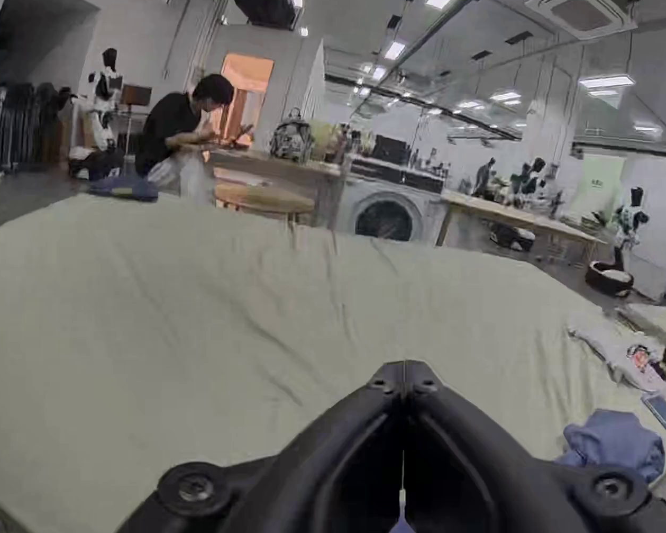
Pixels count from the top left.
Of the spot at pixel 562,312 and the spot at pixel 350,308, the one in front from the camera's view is the spot at pixel 350,308.
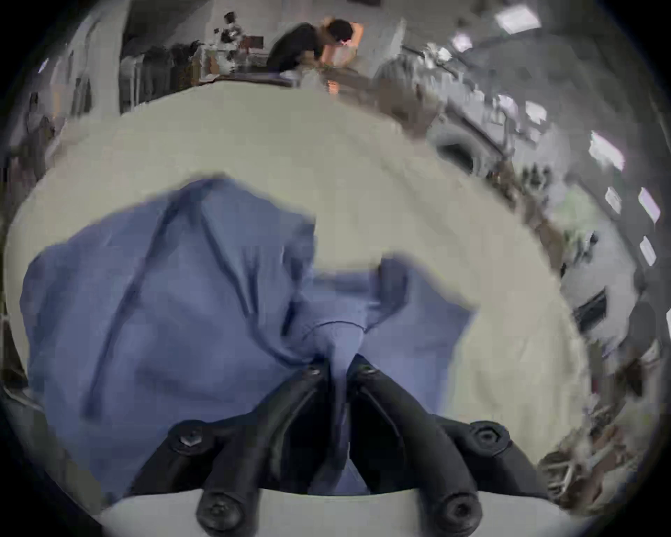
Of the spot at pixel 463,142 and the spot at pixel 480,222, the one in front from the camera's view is the spot at pixel 480,222.
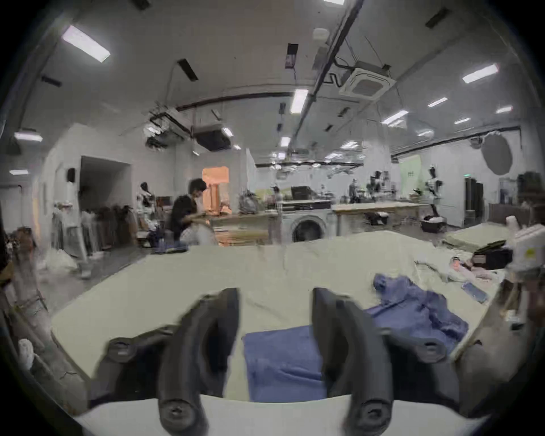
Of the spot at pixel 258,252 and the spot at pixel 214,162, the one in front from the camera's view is the spot at pixel 258,252.
